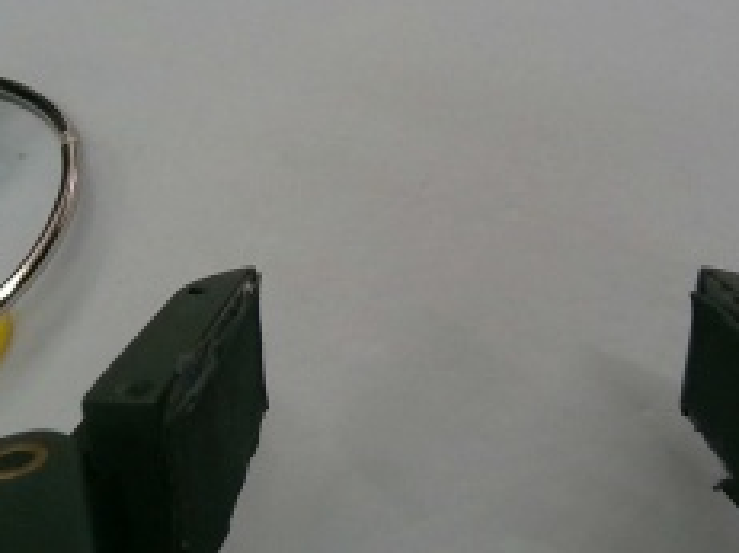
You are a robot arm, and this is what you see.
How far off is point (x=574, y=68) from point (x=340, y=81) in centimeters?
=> About 5.3 centimeters
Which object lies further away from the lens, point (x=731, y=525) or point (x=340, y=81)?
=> Point (x=340, y=81)
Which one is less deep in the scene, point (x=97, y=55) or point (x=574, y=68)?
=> Point (x=574, y=68)
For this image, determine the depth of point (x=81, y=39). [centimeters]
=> About 17.9 centimeters
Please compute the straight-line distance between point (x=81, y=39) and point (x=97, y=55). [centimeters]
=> About 0.8 centimeters
